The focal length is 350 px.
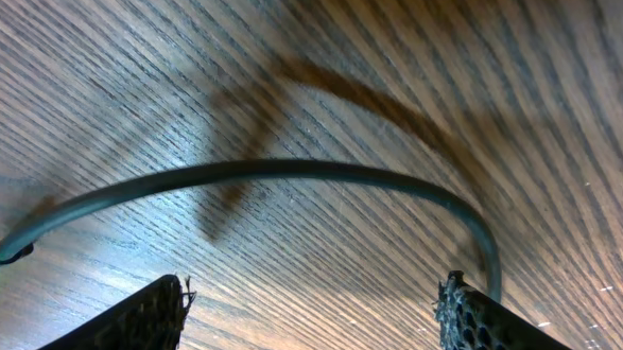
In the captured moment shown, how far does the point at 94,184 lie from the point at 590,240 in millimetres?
133

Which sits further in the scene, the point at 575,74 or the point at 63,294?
the point at 63,294

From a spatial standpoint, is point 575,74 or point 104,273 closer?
point 575,74

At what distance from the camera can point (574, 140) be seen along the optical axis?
2.77 inches

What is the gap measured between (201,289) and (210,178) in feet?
0.181

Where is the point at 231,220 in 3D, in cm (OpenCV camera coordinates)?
(-2.2, 1.3, 9.8)

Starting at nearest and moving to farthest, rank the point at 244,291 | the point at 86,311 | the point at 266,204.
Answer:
the point at 266,204, the point at 244,291, the point at 86,311

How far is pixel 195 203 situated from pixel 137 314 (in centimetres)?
3.2

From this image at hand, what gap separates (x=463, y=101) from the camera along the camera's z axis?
6.8 cm

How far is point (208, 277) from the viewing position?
0.383 ft

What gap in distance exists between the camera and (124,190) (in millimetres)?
92

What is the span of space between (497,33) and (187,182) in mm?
75

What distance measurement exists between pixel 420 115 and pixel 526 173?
0.095 feet

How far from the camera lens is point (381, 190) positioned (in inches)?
3.34

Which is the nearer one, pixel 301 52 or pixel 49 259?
pixel 301 52

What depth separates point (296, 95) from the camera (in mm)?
72

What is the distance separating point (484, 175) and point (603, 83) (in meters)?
0.028

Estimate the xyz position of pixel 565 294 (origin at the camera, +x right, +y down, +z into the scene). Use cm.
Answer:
(7.5, 3.5, 10.0)

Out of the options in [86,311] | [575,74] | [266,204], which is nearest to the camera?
[575,74]

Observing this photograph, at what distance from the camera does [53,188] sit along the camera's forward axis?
0.327 feet

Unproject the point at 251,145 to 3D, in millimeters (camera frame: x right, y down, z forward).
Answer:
(-14, -7, 82)

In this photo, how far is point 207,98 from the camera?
2.96 inches

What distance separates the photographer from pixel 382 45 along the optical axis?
2.52 inches
